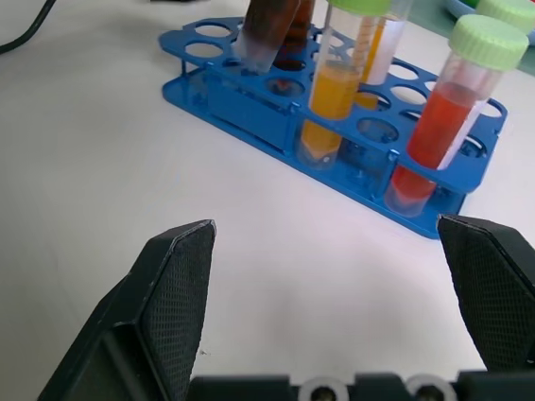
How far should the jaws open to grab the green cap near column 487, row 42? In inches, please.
1.3

